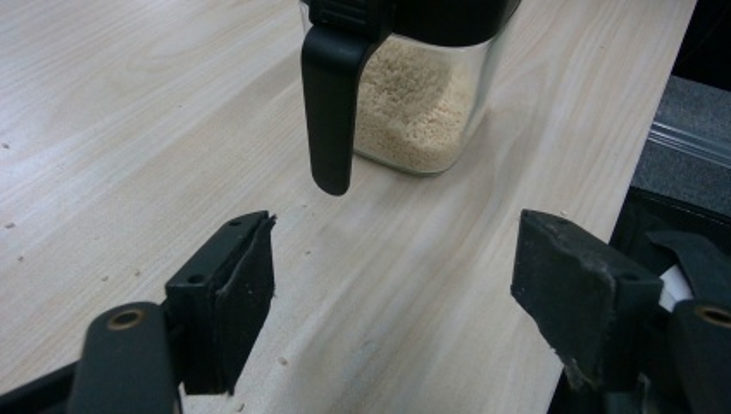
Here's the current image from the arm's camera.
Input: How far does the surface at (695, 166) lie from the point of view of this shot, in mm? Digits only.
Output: 943
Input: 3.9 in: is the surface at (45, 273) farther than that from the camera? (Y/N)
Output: Y
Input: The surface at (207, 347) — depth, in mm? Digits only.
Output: 66
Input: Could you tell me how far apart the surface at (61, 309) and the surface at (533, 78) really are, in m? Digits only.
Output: 0.248
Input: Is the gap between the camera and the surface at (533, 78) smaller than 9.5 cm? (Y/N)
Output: N
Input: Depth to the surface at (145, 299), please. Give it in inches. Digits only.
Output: 5.5
